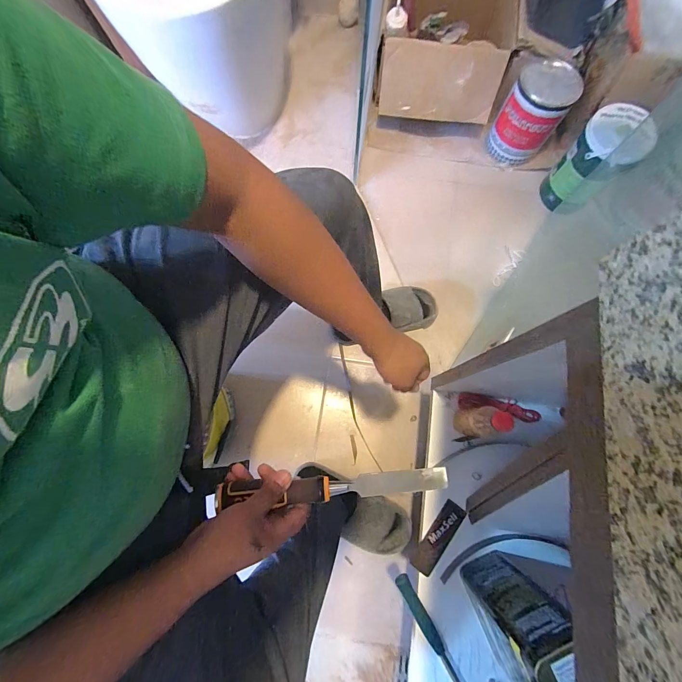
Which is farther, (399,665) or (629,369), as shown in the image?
(399,665)

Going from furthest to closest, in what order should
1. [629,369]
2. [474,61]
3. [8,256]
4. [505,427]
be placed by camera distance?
[474,61], [505,427], [629,369], [8,256]

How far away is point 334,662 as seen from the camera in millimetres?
695

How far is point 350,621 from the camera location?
2.306 feet

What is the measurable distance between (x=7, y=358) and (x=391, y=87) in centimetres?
115.8

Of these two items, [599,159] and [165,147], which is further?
[599,159]

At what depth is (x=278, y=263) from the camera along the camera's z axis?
339 mm

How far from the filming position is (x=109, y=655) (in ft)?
0.91

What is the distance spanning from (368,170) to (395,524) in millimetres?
1019

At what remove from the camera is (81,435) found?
0.22 metres

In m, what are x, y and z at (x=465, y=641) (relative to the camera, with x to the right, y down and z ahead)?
(0.226, 0.546, 0.596)

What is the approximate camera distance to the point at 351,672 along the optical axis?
2.303ft

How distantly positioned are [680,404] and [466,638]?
2.263 ft

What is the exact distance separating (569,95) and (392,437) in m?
1.00

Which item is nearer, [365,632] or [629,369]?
[629,369]

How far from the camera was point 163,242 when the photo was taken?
370 mm

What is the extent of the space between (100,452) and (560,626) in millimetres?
533

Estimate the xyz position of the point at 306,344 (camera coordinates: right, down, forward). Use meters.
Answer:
(-0.092, 0.008, 0.864)

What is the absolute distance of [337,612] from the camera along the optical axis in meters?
0.71

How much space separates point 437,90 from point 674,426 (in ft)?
3.65

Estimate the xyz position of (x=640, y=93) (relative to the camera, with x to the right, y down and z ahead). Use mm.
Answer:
(774, -640, 849)

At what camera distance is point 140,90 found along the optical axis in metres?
0.20

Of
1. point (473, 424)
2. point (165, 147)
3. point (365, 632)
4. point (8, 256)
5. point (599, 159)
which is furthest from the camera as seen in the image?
point (599, 159)
